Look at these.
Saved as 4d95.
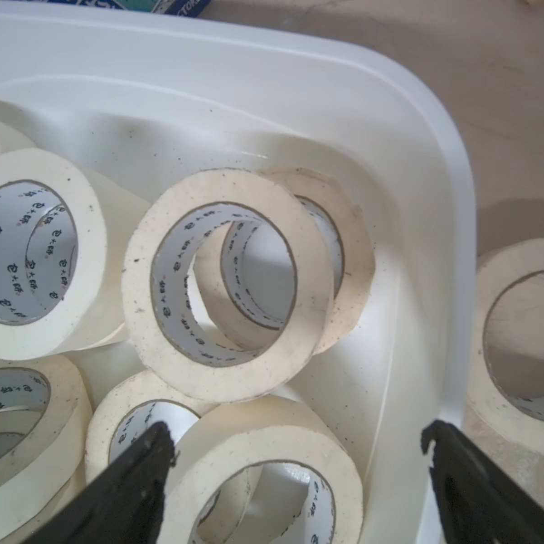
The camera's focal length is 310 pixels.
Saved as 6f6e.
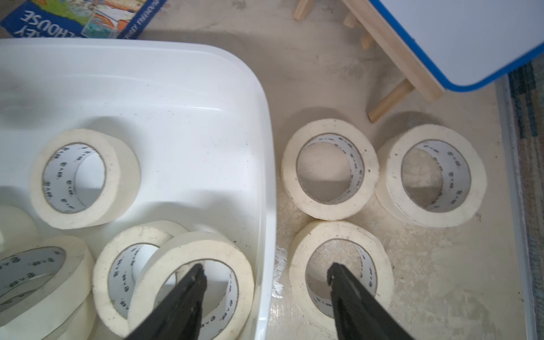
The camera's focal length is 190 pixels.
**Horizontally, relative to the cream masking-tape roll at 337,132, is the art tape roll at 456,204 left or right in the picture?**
Right

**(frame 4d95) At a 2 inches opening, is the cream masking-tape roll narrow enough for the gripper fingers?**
No

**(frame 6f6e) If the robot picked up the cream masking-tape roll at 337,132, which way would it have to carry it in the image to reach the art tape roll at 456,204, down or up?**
Down

